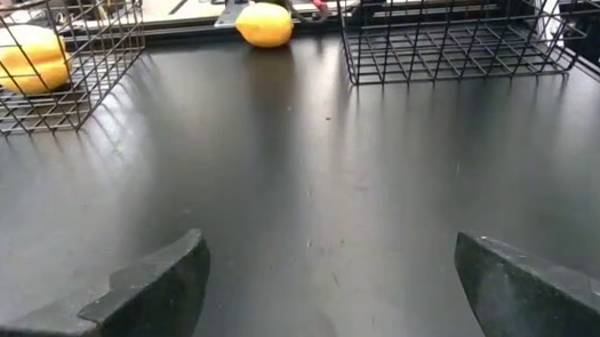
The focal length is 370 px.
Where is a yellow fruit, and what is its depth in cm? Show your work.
Position in the image: (42, 46)
Opposite edges: (24, 25), (24, 93)
Size in the image = 93 - 25 = 68 px
Real size ≈ 7.4 cm
Distance from the camera = focal length × real size / size in the image = 370 × 7.4 / 68 = 40.3 cm
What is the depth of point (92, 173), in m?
0.320
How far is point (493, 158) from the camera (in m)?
0.299
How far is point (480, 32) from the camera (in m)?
0.512
